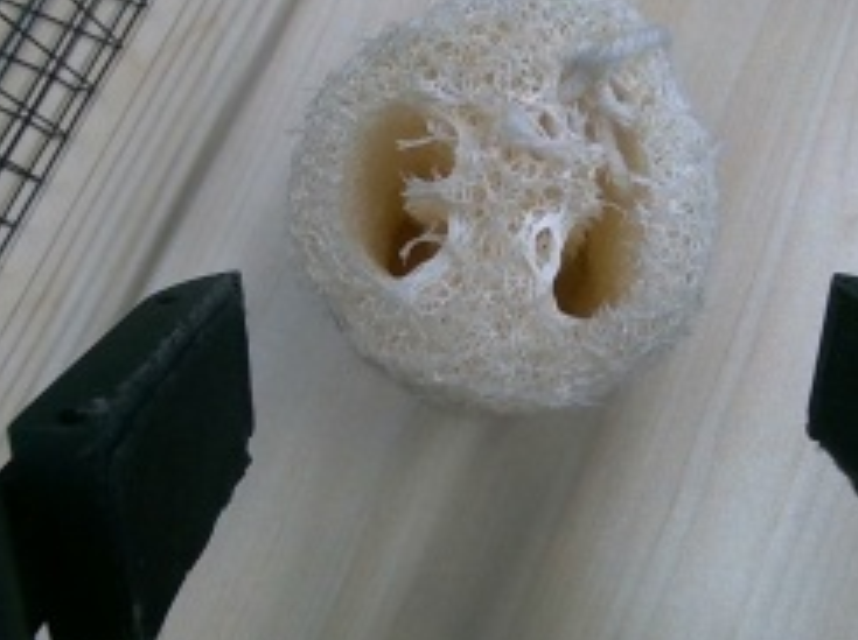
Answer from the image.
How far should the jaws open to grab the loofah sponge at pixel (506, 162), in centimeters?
5.7 centimeters
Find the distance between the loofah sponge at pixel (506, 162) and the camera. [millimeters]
106 millimeters
